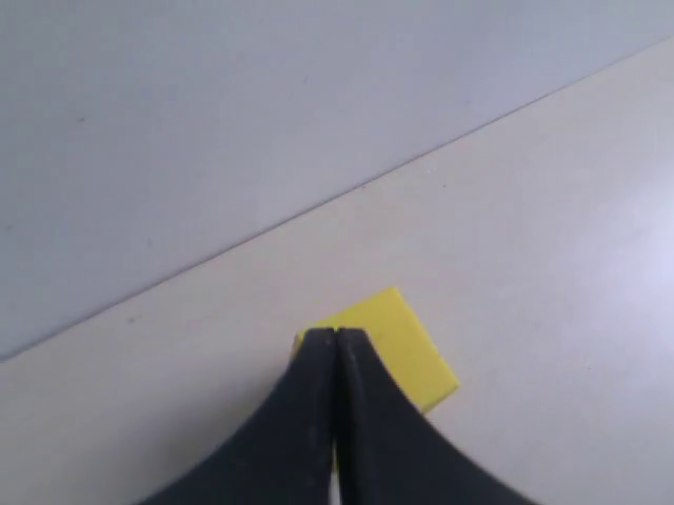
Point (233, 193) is 65 millimeters above the work surface.
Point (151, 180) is 104 millimeters above the work surface.
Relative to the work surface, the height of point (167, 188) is 93 millimeters.
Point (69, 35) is 186 millimeters above the work surface.
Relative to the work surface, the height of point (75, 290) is 38 millimeters.
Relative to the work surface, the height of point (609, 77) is 0 millimeters.
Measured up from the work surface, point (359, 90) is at 111 millimeters.
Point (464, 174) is 0 millimeters above the work surface.
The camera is 301 millimeters above the work surface.
